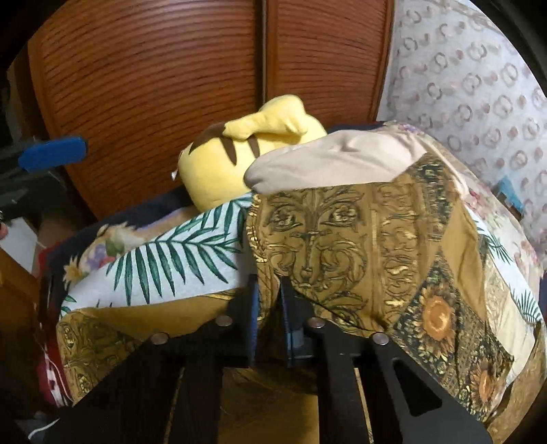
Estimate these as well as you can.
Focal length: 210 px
- Depth of the beige cloth located at column 335, row 161 from the viewer? Tell me briefly.
- Estimated at 17.8 cm.
- distance from camera to the mustard-gold printed garment located at column 359, row 232? Answer in a sentence.
- Its depth is about 12.6 cm.
- Estimate how far the mustard-gold printed garment located at column 359, row 232 lies from the beige cloth located at column 335, row 161 in the physical scene. Tell me briefly.
- roughly 8.2 cm
- How far away from the viewer does the point at column 370, row 88 sit? Answer in a sentence.
- Its depth is about 81.6 cm.
- How far away from the viewer does the point at column 362, row 328 sit? Tell me briefly.
- 9.9 cm, roughly.
- Which has more distance from the camera: the point at column 88, row 192 or the point at column 326, row 271? Answer in a sentence.
- It would be the point at column 88, row 192.
- Is distance camera to the point at column 345, row 265 smaller than 5 cm?
- Nope.
